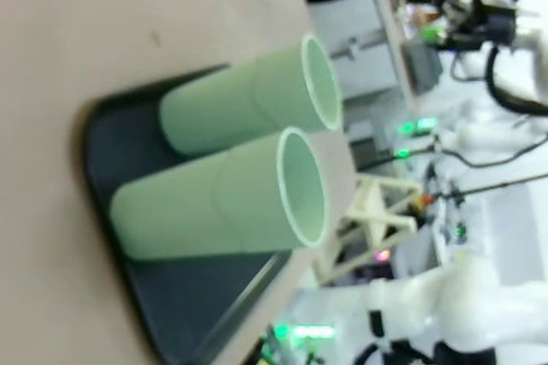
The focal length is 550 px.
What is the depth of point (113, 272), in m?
0.437
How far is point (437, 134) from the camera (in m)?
2.382
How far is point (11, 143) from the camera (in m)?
0.370
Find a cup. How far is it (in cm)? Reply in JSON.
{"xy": [251, 199], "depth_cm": 36.7}
